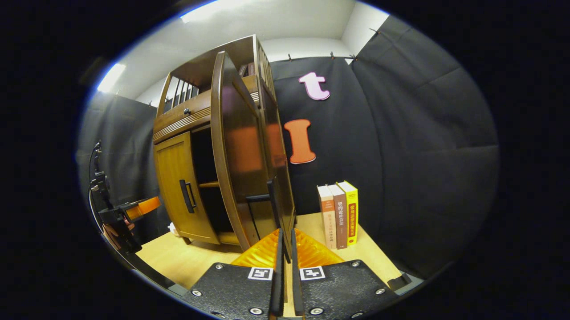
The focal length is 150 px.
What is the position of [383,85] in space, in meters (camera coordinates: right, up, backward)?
(0.636, 0.580, -0.635)

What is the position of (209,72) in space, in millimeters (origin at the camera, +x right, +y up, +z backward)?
(-514, 686, -657)

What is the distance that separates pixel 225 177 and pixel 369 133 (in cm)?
99.1

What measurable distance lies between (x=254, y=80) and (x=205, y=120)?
0.744 feet

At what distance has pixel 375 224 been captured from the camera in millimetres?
841

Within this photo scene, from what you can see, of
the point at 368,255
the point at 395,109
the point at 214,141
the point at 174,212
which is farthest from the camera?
the point at 395,109

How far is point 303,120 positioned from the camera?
3.005 feet

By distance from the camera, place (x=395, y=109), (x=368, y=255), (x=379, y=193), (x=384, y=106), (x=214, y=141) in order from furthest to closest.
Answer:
(x=379, y=193) > (x=384, y=106) > (x=395, y=109) > (x=368, y=255) > (x=214, y=141)

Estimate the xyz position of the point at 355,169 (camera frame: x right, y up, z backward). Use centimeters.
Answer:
(46.9, -4.5, -88.1)

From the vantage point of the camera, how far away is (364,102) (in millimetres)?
835

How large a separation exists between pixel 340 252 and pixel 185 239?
80.6 centimetres

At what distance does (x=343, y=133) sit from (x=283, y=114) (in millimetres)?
434

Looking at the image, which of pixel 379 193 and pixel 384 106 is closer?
pixel 384 106

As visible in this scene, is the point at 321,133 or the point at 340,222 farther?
the point at 321,133

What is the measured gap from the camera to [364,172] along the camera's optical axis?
0.868 m

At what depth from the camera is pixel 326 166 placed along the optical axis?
923 mm

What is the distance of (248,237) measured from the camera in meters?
0.132

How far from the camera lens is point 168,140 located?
44.4cm

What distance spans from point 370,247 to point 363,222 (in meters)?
0.548

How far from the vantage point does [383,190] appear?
0.836 meters

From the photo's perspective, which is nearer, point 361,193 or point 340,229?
point 340,229

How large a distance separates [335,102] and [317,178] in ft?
2.075

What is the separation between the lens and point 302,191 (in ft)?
3.123
